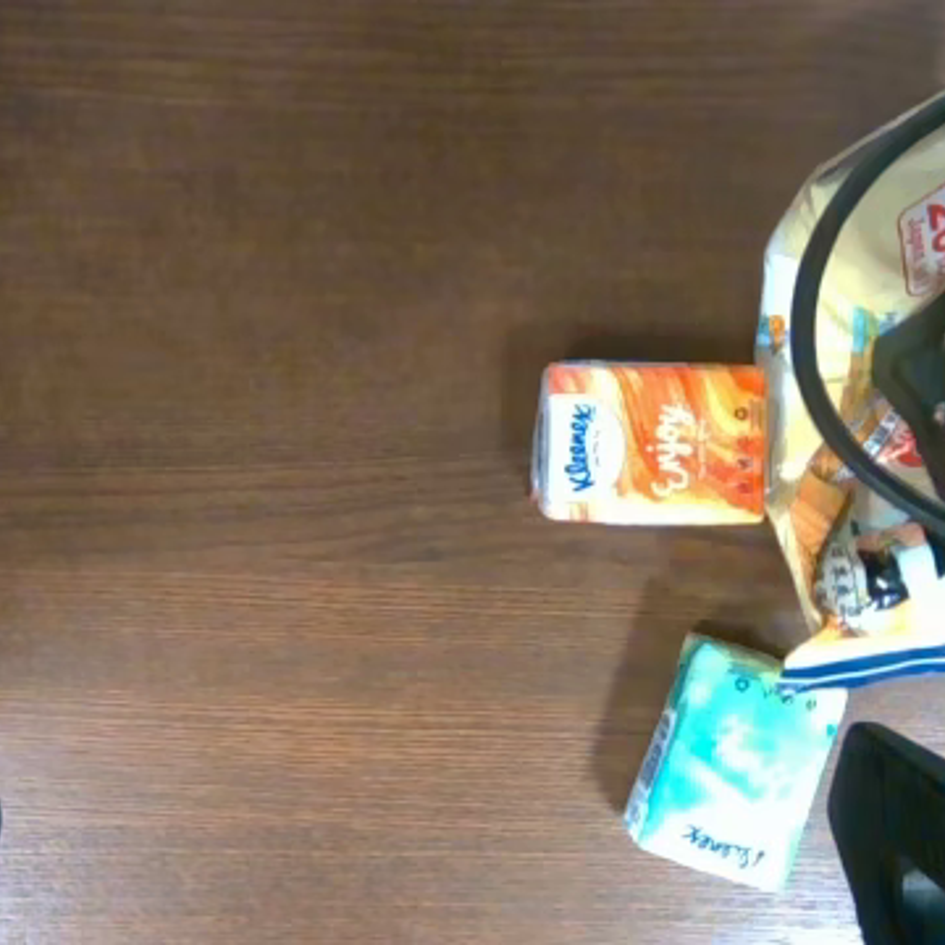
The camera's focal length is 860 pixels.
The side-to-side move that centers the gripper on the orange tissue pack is 8 cm to the right.
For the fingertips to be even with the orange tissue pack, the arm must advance 20 cm.
